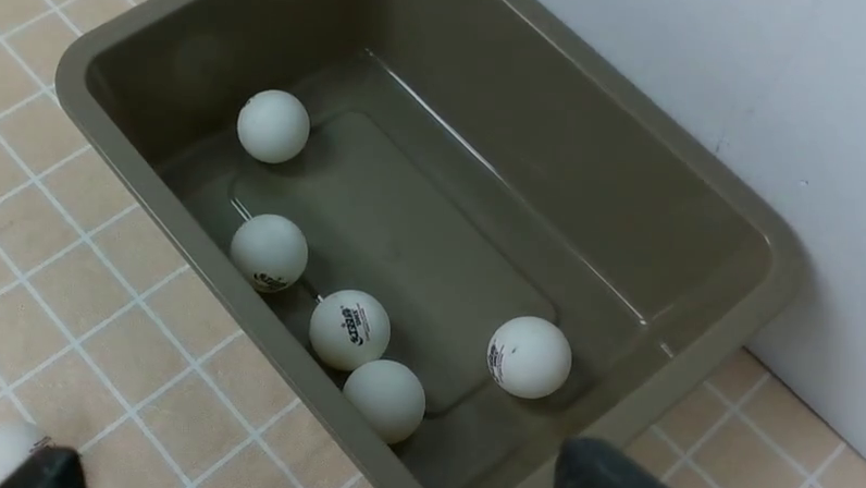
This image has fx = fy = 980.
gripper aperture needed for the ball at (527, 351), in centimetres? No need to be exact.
4 centimetres
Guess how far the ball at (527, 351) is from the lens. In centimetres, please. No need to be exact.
47 centimetres
